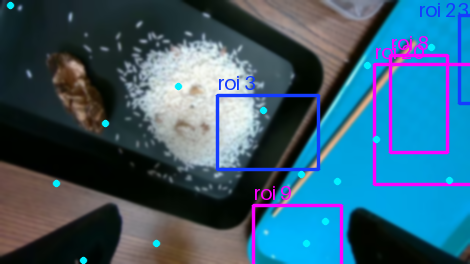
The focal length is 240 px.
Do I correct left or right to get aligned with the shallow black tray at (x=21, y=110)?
Hmm, left.
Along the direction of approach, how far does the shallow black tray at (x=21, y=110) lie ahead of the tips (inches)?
I'd say 5.0 in.
